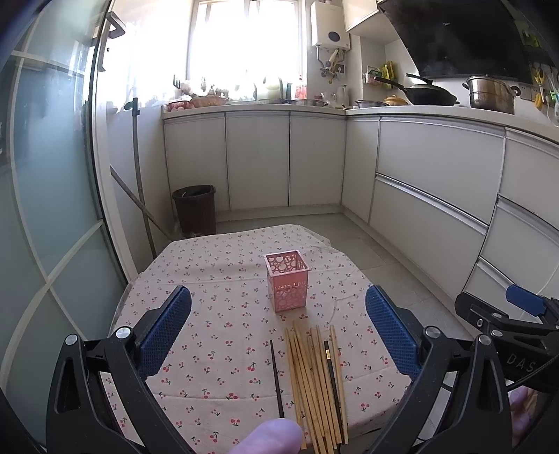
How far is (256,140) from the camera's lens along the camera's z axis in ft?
4.162

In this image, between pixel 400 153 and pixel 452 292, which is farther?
pixel 400 153

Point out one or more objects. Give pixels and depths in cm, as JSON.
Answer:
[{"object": "dark bin", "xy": [195, 210], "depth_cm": 109.5}, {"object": "pink perforated holder", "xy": [287, 280], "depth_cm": 39.4}, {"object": "mop handle", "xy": [140, 182], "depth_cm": 67.6}, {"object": "cherry-print tablecloth", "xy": [217, 279], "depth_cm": 51.7}]

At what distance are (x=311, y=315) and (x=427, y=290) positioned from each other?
2.419ft

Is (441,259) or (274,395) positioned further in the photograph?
(441,259)

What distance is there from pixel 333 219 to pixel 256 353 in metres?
1.316

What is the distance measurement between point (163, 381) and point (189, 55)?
2.268 metres

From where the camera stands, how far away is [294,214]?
1.554 m

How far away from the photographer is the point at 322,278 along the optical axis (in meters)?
0.526

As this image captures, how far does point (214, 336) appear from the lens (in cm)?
35.9

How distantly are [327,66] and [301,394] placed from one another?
2184 mm

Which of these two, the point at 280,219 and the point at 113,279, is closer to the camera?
the point at 113,279

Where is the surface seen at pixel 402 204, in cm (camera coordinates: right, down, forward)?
(59.3, -11.6, 91.3)

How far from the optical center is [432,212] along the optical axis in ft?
2.376

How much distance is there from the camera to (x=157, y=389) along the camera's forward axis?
0.235 m

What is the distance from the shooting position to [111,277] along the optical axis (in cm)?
43.5

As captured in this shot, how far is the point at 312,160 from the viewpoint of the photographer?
54.92 inches

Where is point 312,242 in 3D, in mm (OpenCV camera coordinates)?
(106, 44, 681)
